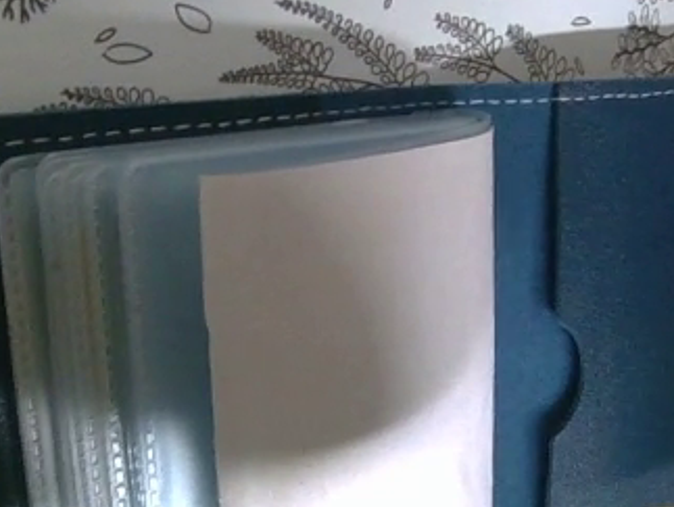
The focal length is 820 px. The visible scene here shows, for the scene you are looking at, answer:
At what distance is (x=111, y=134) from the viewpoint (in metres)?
0.10

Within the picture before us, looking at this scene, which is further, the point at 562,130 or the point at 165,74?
the point at 562,130

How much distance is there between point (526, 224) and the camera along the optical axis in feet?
0.45

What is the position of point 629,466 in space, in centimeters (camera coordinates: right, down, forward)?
(5.8, 4.2, 15.9)

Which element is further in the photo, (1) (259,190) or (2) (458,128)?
(2) (458,128)

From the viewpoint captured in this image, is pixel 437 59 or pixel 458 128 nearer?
pixel 458 128

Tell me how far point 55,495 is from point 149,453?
1.7 centimetres

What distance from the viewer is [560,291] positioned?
0.14 metres

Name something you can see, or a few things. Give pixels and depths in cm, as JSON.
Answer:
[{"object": "white card", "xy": [353, 374], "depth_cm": 10.2}, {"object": "open card holder", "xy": [645, 311], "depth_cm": 15.1}]

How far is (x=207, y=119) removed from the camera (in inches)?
4.30

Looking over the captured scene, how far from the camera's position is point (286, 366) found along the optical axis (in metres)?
0.10

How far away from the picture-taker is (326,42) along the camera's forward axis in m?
0.12

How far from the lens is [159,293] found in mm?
93

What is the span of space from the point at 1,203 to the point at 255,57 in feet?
0.13

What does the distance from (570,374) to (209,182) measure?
0.09 metres

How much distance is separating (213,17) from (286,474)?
0.06 meters

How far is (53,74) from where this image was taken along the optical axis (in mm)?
101

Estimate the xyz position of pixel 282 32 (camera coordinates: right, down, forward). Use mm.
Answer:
(-8, -32, 116)
